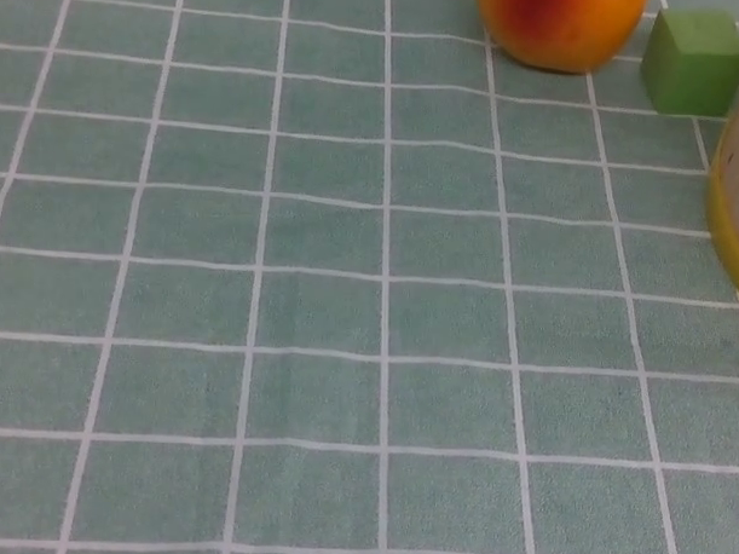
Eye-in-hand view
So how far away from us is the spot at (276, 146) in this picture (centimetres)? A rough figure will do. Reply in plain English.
The spot at (276, 146) is at a depth of 47 cm.
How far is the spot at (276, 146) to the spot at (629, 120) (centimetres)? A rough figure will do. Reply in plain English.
From the spot at (276, 146) to the spot at (629, 120) it is 16 cm.
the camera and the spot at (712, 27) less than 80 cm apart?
yes
